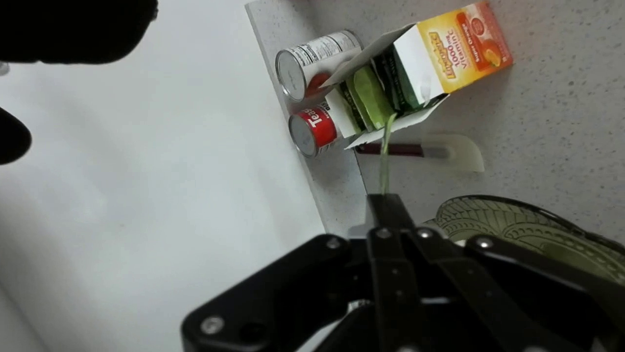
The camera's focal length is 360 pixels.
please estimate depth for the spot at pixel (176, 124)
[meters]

0.519

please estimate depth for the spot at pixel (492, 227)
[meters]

0.307

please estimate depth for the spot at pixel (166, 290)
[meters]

0.539

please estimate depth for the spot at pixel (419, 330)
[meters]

0.075

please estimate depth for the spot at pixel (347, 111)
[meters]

0.424

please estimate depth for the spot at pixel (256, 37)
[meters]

0.559

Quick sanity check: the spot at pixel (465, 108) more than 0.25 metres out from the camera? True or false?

True.

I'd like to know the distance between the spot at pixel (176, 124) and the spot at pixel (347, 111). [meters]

0.256

